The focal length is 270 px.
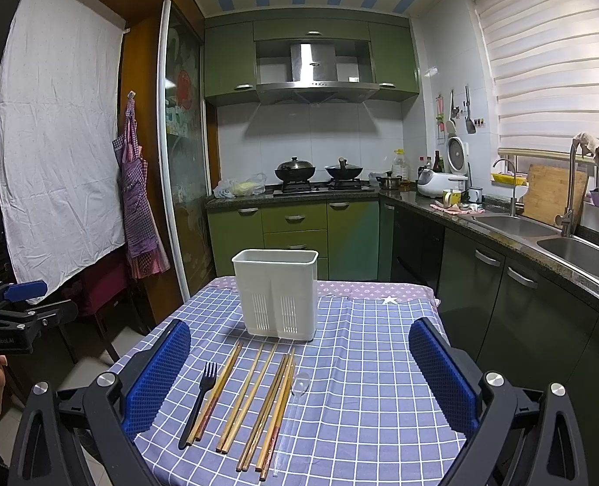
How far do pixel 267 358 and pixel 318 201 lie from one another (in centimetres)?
157.6

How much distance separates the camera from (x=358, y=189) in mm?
1982

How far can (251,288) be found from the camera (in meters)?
0.47

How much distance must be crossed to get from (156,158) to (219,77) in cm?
97.5

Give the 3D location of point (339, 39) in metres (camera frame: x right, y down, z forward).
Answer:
(0.321, -1.643, 1.697)

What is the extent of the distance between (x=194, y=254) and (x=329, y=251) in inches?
38.63

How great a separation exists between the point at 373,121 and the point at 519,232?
1857mm

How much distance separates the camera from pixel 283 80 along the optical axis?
2121mm

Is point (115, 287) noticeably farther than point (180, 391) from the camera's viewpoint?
Yes

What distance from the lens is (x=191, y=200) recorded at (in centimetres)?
166.0

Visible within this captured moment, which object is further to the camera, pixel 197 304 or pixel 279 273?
pixel 197 304

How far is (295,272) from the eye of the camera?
434mm

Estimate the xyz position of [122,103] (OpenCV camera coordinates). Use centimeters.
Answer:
(-101.6, -81.5, 114.8)

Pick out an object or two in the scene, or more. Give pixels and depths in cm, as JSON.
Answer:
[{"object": "white holder", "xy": [277, 294], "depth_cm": 45.7}, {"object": "table", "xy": [369, 436], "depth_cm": 26.5}]

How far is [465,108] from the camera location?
55.95 inches

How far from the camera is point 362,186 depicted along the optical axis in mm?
2173

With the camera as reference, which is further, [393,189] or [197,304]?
[393,189]

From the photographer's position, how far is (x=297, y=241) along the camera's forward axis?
1993 mm
